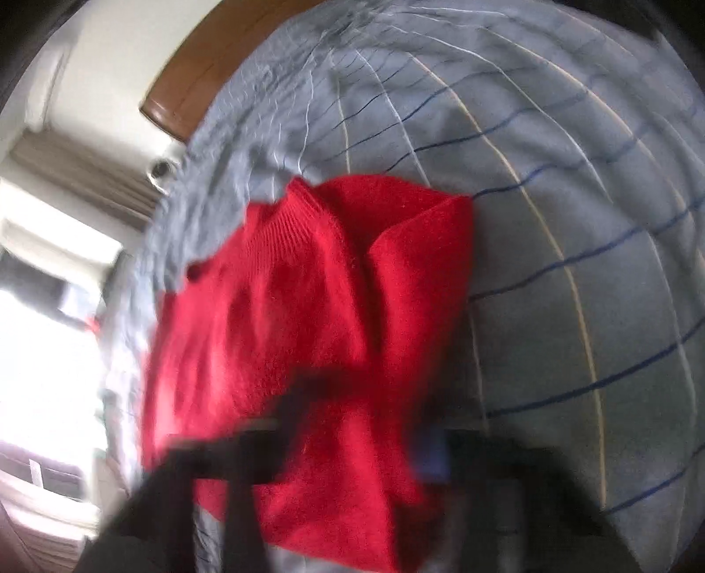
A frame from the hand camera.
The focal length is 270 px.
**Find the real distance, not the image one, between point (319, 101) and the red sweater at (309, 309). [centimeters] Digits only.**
28.0

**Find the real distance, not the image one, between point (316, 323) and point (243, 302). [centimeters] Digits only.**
7.2

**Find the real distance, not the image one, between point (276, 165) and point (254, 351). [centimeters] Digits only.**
20.2

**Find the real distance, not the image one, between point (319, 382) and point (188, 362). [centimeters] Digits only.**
16.9

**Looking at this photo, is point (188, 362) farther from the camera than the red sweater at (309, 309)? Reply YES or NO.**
YES

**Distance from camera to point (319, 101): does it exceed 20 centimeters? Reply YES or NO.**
YES

